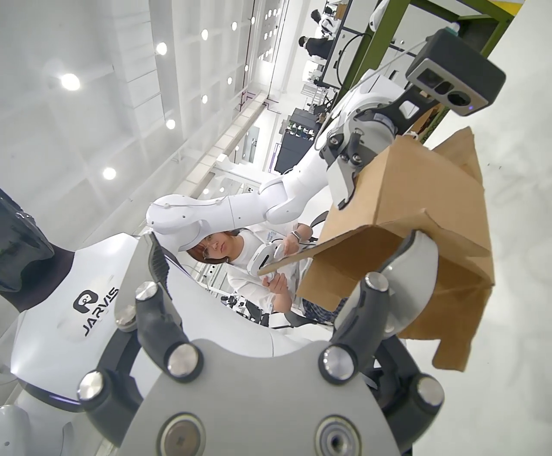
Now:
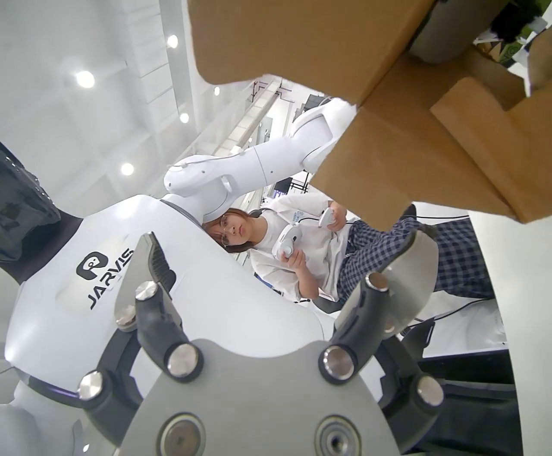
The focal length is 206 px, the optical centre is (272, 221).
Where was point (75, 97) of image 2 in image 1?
[59, 100]
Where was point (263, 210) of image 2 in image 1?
[241, 230]
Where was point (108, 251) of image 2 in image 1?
[97, 290]
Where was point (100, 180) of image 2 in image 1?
[81, 184]
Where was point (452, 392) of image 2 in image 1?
hidden
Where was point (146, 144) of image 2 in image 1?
[130, 149]
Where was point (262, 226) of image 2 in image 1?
[240, 244]
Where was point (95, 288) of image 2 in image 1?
[89, 320]
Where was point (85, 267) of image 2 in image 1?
[80, 302]
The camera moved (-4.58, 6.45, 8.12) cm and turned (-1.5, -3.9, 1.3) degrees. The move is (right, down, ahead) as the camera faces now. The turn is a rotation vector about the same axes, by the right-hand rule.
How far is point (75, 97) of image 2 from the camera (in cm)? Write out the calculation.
Same point in image 1: (59, 100)
Lens distortion: too large to triangulate
Depth by eye ≈ 280.5 cm
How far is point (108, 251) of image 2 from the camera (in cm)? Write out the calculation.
Same point in image 1: (97, 290)
Lens distortion: too large to triangulate
Depth by eye ≈ 23.7 cm
